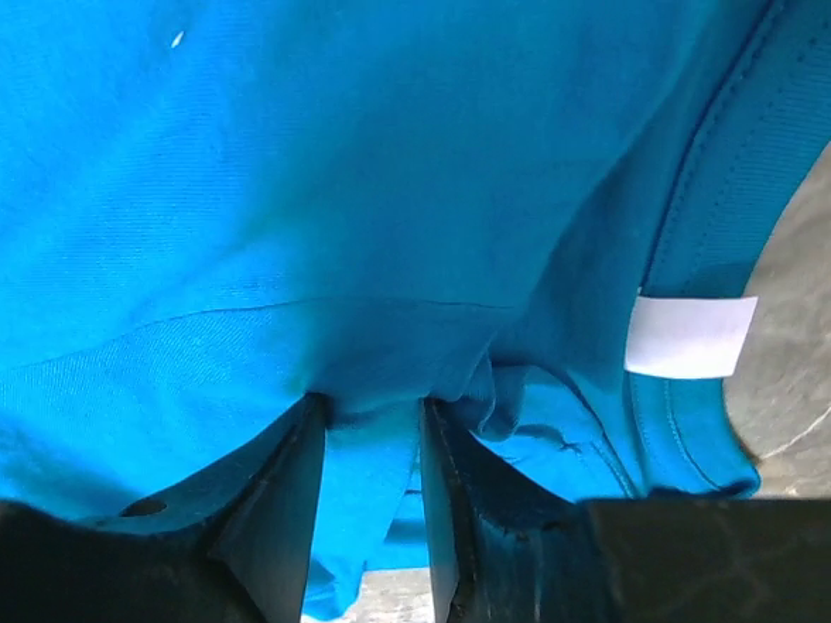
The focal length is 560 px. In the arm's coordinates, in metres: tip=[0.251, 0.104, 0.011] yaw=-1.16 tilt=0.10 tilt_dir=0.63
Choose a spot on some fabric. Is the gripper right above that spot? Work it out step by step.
Fabric: pixel (207, 211)
Where the gripper would land: (370, 405)
Offset right in the image ~ -0.030 m
Offset up in the image ~ 0.059 m
Image right, in the arm's axes = (cos(yaw), sin(yaw)) = (cos(-1.16), sin(-1.16)) = (0.399, -0.917)
Image up, in the arm's axes = (-sin(yaw), cos(yaw)) = (0.917, 0.399)
Move = offset right * image right + offset up * image up = -0.030 * (0.399, -0.917) + 0.059 * (0.917, 0.399) = (0.042, 0.051) m
New position = tip + move = (0.251, 0.104) + (0.042, 0.051) = (0.293, 0.155) m
Length of the move = sqrt(0.042**2 + 0.051**2) = 0.066 m
Lined up (within 0.02 m)? 0.066 >= 0.02, so no
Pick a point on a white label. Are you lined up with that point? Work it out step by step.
White label: pixel (681, 338)
Where the gripper would land: (370, 405)
Offset right in the image ~ 0.073 m
Offset up in the image ~ 0.026 m
Image right, in the arm's axes = (cos(yaw), sin(yaw)) = (cos(-1.16), sin(-1.16)) = (0.399, -0.917)
Image up, in the arm's axes = (-sin(yaw), cos(yaw)) = (0.917, 0.399)
Move = offset right * image right + offset up * image up = 0.073 * (0.399, -0.917) + 0.026 * (0.917, 0.399) = (0.053, -0.057) m
New position = tip + move = (0.251, 0.104) + (0.053, -0.057) = (0.304, 0.047) m
Length of the move = sqrt(0.053**2 + (-0.057)**2) = 0.078 m
Lined up (within 0.02 m)? 0.078 >= 0.02, so no
